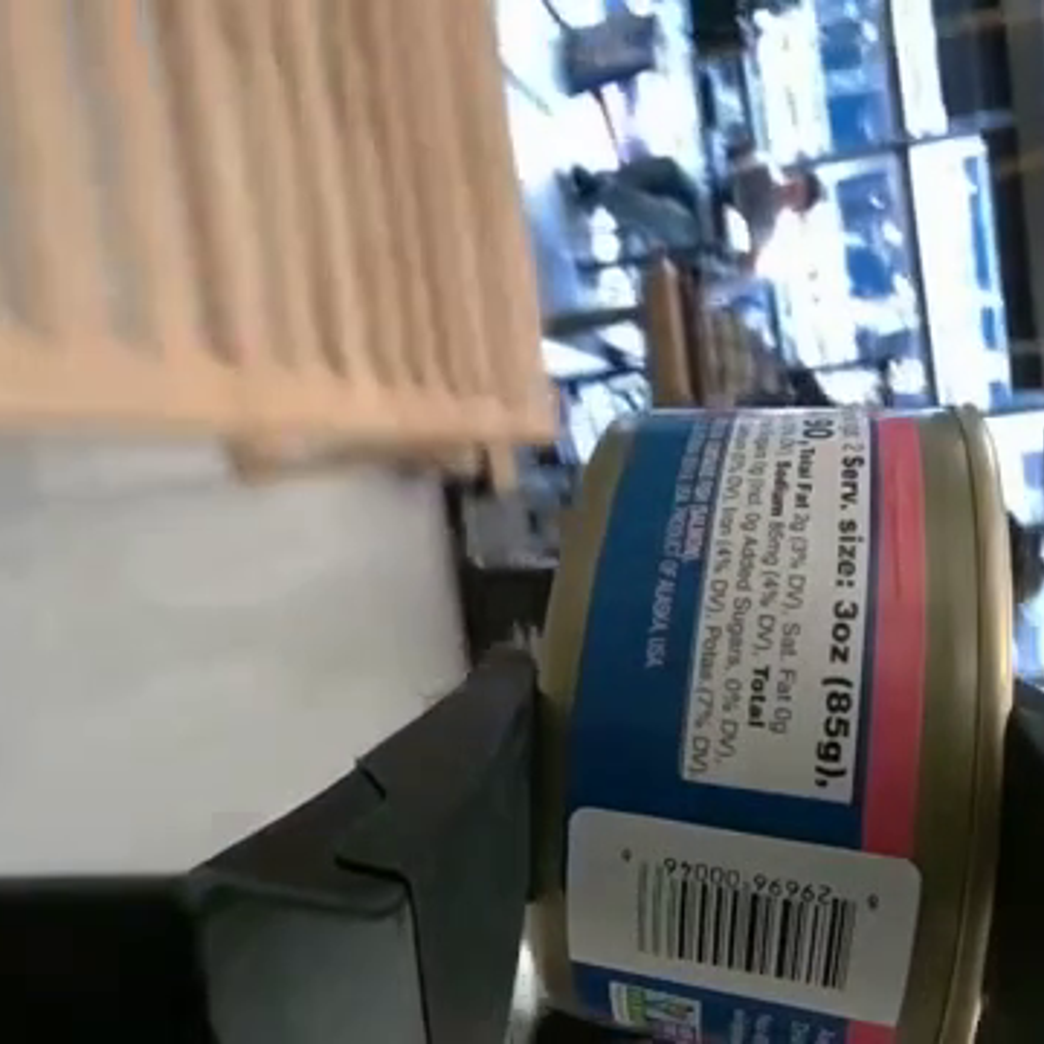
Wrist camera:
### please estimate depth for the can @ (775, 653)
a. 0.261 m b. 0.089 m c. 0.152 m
b

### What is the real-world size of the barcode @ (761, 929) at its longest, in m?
0.020 m

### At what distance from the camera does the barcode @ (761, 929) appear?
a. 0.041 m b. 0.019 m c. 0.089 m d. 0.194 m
c

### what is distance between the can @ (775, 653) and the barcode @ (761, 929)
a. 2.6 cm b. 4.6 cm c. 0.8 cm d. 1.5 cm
a

